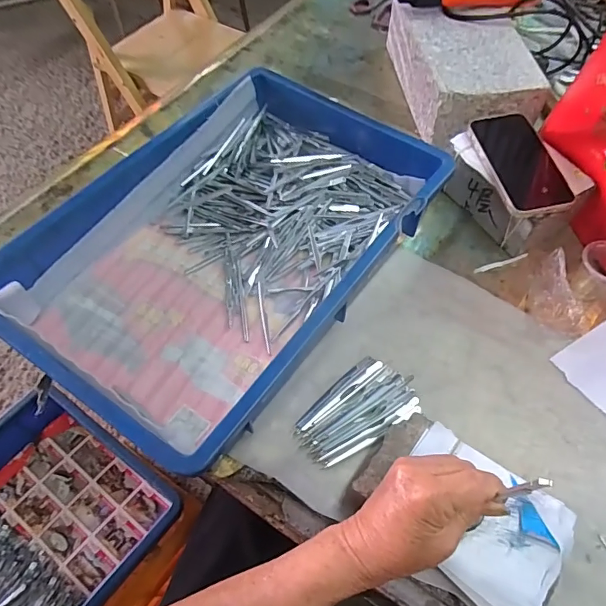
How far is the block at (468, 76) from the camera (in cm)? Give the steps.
Endpoints: (396, 77), (546, 77)
Real span ≈ 20.8 cm
Span in pixels = 546 - 396 = 150 px
Focal length ≈ 450 px
Depth = focal length × real span / span in pixels = 450 × 20.8 / 150 = 62.4 cm
